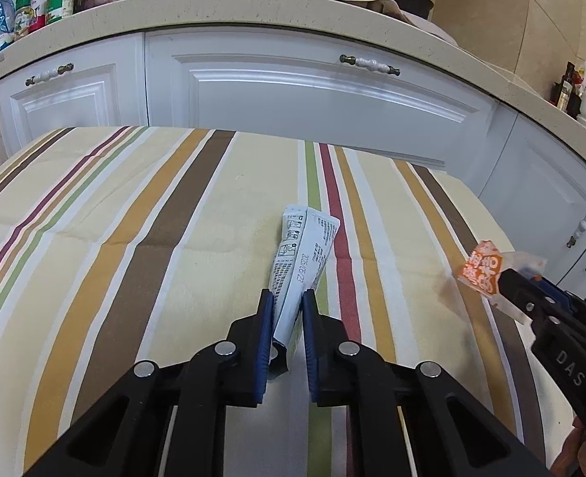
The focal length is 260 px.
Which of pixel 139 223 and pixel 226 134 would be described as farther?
pixel 226 134

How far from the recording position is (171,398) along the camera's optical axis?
0.203 feet

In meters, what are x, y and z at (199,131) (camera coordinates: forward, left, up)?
(0.332, 0.130, 0.150)

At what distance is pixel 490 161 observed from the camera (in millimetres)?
547

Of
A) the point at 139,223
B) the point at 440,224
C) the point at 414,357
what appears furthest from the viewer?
the point at 440,224

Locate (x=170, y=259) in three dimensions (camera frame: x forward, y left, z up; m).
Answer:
(0.171, 0.086, -0.015)

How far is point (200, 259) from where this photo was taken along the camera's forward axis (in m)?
0.176

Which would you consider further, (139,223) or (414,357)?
(139,223)

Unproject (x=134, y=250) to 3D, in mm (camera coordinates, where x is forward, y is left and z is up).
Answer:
(170, 117, -9)

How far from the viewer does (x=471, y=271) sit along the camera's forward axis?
0.514 ft

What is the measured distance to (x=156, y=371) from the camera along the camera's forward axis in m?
0.064

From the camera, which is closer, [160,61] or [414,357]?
[414,357]

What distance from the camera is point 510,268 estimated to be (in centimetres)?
13.0

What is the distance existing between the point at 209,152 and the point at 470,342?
31.9 centimetres

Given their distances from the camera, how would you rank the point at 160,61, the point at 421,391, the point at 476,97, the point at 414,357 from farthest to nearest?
1. the point at 476,97
2. the point at 160,61
3. the point at 414,357
4. the point at 421,391

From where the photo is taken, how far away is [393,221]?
24.1cm

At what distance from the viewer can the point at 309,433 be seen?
0.348 feet

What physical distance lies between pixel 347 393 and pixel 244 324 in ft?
0.153

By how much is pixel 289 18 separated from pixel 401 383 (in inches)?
17.79

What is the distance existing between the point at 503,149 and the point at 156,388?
2.563ft

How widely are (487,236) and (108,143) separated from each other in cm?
50.9

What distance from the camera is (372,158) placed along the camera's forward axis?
0.340 metres

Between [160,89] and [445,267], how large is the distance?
1.599ft
